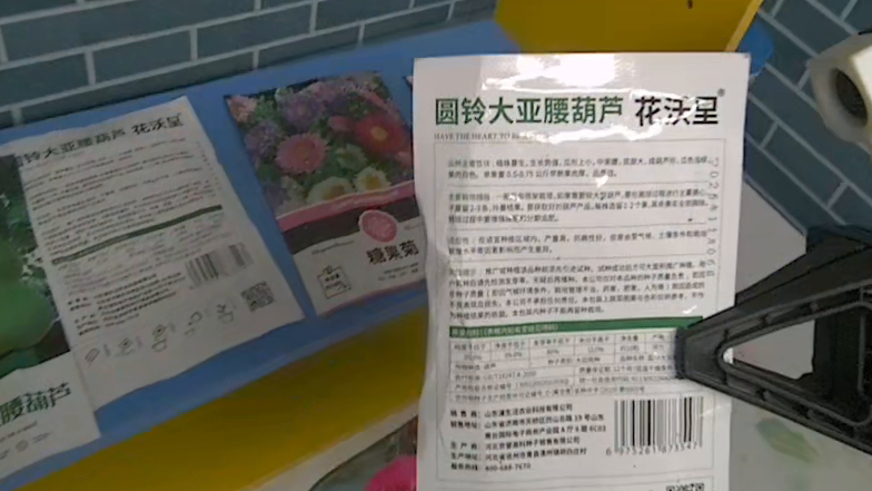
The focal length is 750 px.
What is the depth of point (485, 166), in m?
0.24
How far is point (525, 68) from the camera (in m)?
0.24
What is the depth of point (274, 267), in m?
0.42
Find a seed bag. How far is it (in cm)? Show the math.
Location: (576, 300)
Opposite edges: (429, 311), (716, 311)
Size in pixels = 716 - 429 = 287 px
Physical size ≈ 10.0 cm
Distance from the camera = focal length × physical size / size in pixels = 750 × 10.0 / 287 = 26.1 cm
